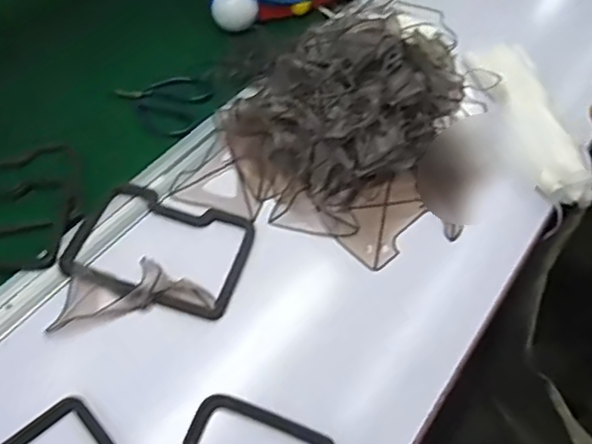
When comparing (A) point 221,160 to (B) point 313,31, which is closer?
(A) point 221,160

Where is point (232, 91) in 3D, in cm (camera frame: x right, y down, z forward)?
(-7.0, -14.4, 65.3)

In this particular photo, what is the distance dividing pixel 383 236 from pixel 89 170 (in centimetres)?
28.9

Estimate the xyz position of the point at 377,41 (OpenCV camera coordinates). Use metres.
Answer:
(0.086, -0.191, 0.624)

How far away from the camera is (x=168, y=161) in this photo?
23.14 inches

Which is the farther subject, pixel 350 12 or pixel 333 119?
pixel 350 12

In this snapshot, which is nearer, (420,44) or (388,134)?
(388,134)

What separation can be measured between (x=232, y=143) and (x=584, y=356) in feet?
2.152

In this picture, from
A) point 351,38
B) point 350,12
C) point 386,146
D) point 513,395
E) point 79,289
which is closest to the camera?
point 79,289

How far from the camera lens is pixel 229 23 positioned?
689 mm

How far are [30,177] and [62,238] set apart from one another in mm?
80

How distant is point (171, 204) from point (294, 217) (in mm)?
113

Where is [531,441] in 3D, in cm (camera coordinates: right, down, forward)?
(31.7, 29.4, 79.9)

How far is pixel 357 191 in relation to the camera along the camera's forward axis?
55.3 cm

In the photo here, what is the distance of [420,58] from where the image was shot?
2.035 ft

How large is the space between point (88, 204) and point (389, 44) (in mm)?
342

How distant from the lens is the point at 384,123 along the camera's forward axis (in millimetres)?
580

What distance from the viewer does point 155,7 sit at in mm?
911

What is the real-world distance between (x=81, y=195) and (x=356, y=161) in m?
0.260

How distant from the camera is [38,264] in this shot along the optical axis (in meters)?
0.502

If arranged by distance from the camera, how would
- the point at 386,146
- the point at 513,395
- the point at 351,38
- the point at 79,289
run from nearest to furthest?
the point at 79,289 → the point at 386,146 → the point at 351,38 → the point at 513,395

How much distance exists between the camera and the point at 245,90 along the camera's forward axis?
65.0 cm

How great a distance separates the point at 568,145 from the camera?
1.957ft
